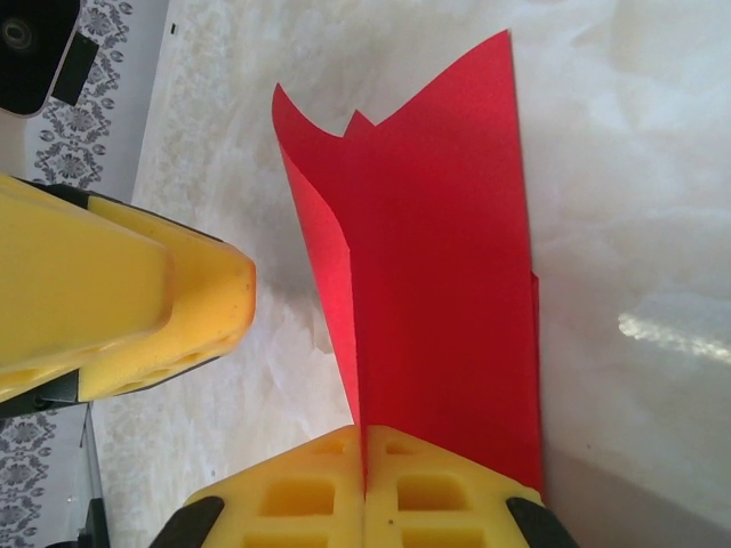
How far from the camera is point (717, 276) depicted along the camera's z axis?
0.067 m

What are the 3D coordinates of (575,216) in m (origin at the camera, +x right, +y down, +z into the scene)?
(0.040, -0.012, 0.086)

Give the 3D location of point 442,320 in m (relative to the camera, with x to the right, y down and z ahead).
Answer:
(0.018, 0.010, 0.105)

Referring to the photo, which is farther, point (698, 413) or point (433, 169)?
point (433, 169)

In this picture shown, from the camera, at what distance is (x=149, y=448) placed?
31.6cm

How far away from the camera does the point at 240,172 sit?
0.239m

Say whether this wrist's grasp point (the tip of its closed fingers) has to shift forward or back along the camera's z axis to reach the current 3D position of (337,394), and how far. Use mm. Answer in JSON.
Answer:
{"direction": "forward", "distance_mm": 47}

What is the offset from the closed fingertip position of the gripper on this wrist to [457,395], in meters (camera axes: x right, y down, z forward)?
(0.019, -0.010, 0.005)

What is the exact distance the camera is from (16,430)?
0.557 m

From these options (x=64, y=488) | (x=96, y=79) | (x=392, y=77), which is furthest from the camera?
(x=64, y=488)

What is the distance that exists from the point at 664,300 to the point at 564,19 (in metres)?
0.062

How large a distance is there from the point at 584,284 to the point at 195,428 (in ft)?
0.726

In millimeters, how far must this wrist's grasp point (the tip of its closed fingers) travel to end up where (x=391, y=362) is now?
27

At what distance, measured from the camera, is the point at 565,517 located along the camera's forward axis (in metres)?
0.078

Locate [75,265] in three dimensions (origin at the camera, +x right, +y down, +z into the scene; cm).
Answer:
(-4.6, -0.2, 7.1)

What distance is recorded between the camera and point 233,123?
10.21 inches

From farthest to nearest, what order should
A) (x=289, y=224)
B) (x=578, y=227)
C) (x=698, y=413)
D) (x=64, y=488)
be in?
(x=64, y=488), (x=289, y=224), (x=578, y=227), (x=698, y=413)

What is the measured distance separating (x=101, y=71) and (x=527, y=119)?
0.592 metres

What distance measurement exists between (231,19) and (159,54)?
317 mm

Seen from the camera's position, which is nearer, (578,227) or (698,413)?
(698,413)

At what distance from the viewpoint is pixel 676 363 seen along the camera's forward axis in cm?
6.9

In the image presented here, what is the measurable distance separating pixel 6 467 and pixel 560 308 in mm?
718

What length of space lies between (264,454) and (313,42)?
0.560 ft

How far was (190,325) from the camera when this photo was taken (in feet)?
0.326

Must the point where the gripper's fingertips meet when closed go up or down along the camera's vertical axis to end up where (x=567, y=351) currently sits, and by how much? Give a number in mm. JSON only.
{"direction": "up", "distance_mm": 22}

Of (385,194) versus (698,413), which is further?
(385,194)

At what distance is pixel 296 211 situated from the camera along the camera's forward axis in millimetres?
180
